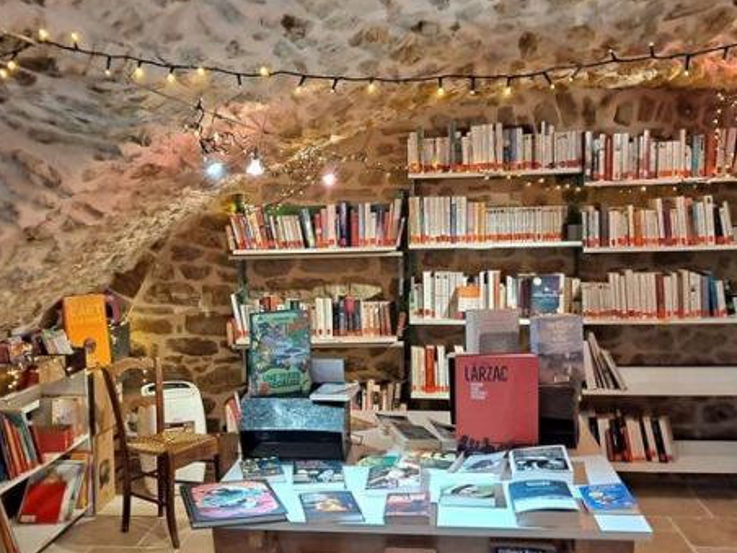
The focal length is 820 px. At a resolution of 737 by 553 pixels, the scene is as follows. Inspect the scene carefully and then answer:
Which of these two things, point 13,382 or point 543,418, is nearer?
point 543,418

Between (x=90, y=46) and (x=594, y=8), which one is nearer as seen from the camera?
(x=90, y=46)

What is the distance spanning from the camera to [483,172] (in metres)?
5.15

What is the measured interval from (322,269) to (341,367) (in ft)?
7.63

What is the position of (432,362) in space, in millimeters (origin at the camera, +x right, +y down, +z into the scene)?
(403, 547, 5274)

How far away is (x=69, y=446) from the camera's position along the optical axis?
179 inches

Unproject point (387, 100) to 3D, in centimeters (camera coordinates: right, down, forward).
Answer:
(10, -93, 431)

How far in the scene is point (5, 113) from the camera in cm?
294

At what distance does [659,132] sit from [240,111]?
9.60 feet

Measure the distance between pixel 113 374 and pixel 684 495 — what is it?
3.55 meters

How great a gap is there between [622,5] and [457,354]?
148 cm

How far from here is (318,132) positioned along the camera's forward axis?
14.4ft

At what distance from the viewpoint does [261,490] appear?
2601 mm

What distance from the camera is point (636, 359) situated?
5.49 m

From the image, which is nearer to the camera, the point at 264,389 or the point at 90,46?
the point at 90,46

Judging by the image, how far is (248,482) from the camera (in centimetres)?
268

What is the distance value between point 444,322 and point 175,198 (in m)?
1.87

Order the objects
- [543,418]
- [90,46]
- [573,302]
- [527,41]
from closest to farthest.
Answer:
1. [90,46]
2. [543,418]
3. [527,41]
4. [573,302]

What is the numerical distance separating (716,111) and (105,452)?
433 cm

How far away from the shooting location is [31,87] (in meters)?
2.73

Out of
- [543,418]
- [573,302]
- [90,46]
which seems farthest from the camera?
[573,302]

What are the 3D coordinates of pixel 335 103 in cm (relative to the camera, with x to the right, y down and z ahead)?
(-17, -85, 402)

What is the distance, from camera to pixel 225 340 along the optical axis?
565cm
